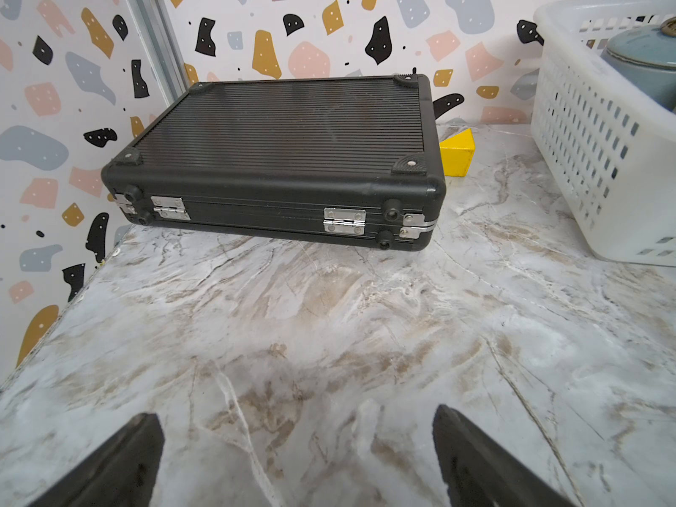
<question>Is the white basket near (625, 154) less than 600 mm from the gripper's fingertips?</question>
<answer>Yep.</answer>
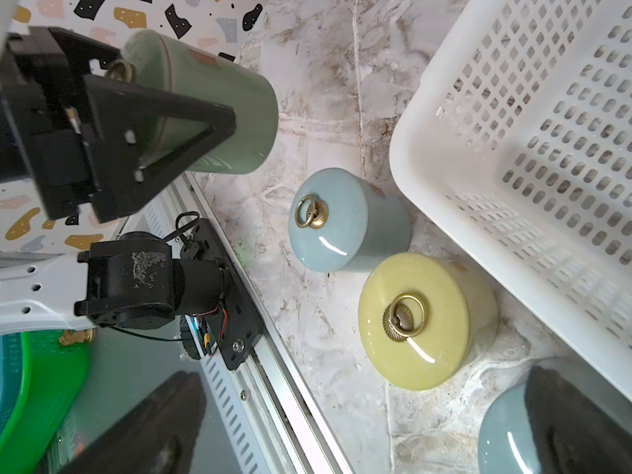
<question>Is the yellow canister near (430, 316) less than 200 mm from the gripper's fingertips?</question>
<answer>Yep.</answer>
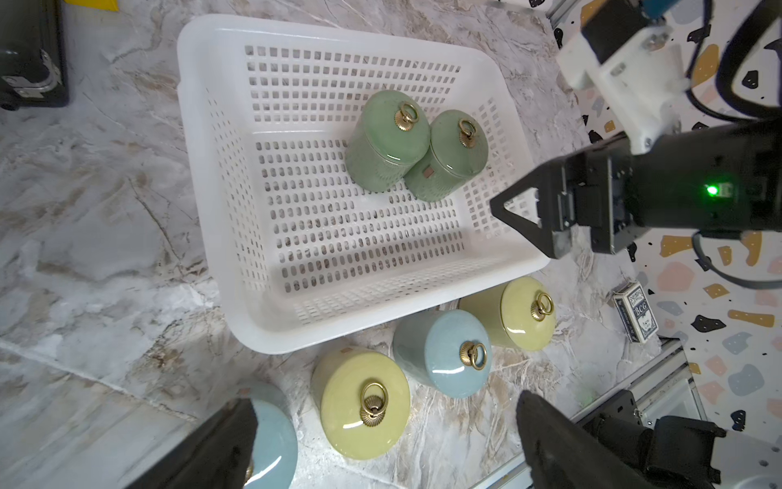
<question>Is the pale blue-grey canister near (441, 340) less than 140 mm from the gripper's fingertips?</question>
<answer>Nope.</answer>
